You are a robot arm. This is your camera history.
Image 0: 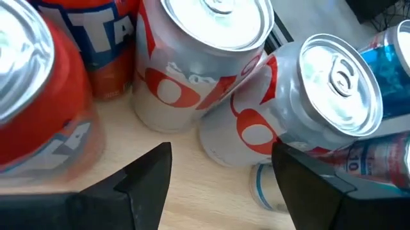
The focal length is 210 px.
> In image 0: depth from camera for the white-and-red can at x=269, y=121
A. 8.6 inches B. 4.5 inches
B. 4.5 inches
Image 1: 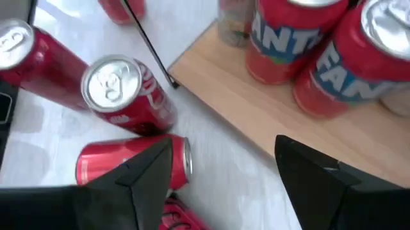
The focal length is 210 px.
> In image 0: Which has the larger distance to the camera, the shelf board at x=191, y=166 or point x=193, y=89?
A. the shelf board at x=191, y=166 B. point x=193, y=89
A. the shelf board at x=191, y=166
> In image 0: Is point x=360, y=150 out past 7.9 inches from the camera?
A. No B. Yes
A. No
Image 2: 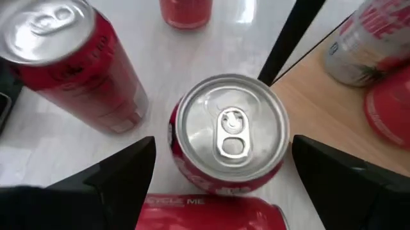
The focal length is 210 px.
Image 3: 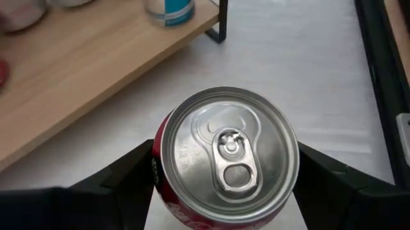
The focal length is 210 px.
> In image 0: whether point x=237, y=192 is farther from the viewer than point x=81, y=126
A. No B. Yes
B. Yes
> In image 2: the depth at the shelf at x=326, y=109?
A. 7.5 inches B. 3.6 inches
A. 7.5 inches
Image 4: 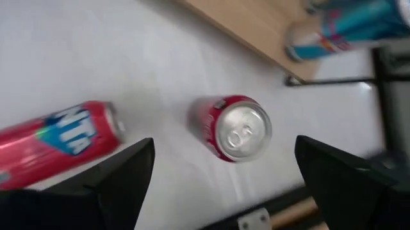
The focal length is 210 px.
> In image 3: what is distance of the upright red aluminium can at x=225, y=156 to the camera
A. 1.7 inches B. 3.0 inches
B. 3.0 inches
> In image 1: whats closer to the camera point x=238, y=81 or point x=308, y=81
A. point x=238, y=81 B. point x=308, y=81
B. point x=308, y=81
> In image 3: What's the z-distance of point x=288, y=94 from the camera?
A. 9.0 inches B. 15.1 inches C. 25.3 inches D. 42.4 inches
A. 9.0 inches
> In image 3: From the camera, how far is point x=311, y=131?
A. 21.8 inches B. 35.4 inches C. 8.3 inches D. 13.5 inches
C. 8.3 inches
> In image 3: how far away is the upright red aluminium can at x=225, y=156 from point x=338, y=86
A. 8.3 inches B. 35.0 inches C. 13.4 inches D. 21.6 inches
A. 8.3 inches
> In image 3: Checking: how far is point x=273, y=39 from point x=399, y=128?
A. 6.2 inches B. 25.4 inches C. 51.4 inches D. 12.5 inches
A. 6.2 inches
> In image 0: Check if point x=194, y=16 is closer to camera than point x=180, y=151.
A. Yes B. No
A. Yes
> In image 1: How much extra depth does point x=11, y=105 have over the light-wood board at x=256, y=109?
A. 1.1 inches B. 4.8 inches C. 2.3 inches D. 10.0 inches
C. 2.3 inches
